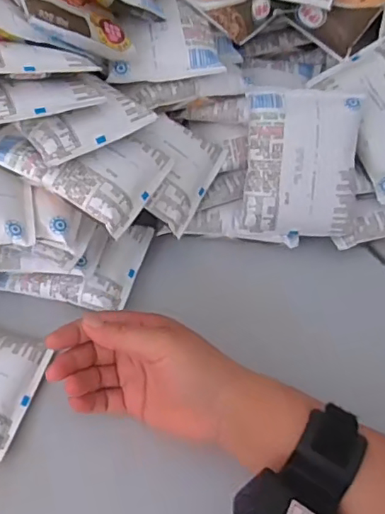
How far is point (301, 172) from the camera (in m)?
0.459
